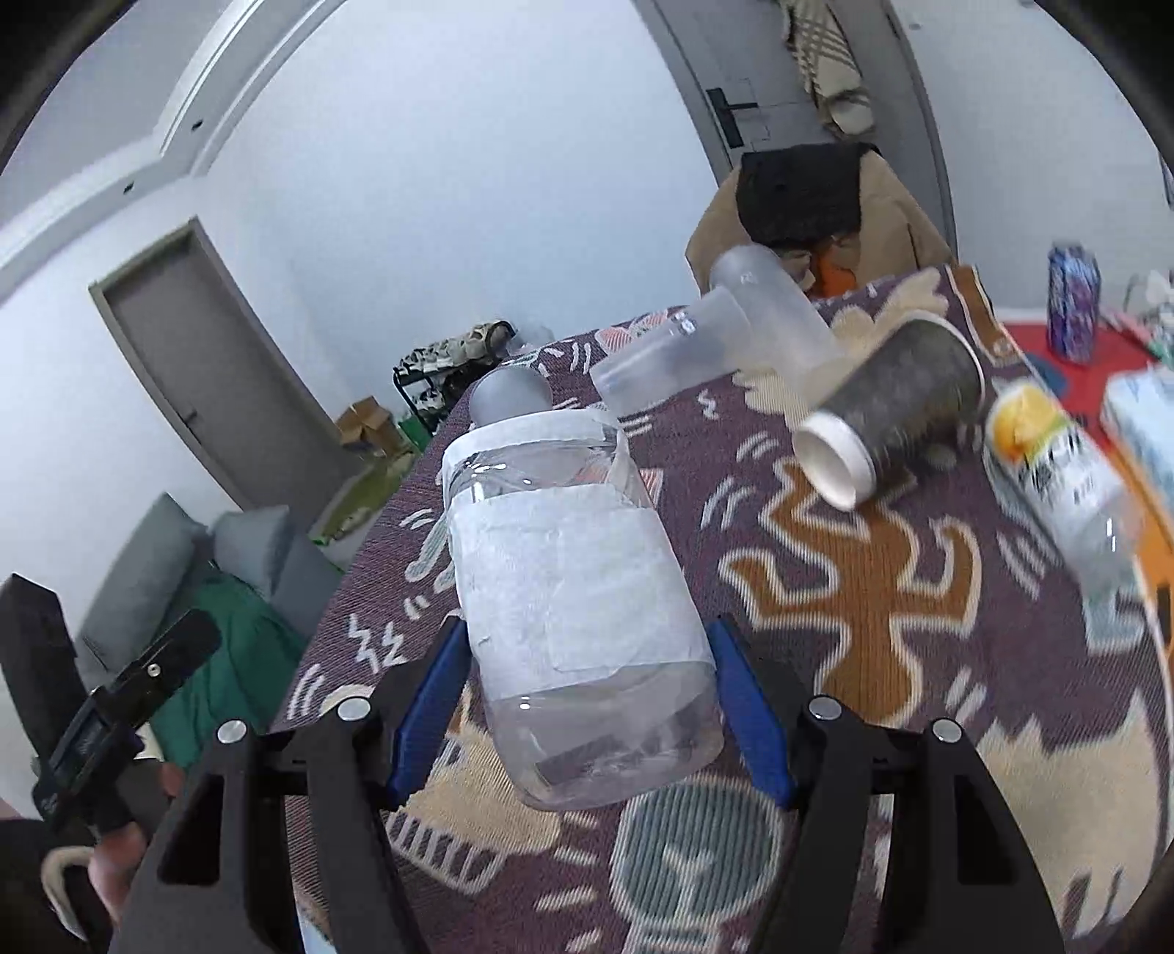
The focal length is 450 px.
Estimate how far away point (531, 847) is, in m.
0.187
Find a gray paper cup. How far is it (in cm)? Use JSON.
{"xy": [907, 398], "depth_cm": 21.7}
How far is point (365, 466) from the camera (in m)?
2.699
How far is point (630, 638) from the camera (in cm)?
9.5
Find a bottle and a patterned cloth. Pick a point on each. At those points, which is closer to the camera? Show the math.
Bottle: at (588, 643), depth ≈ 9.4 cm
Patterned cloth: at (923, 604), depth ≈ 19.2 cm
Compare the depths: 9.4 < 19.2
Closer to the camera: bottle
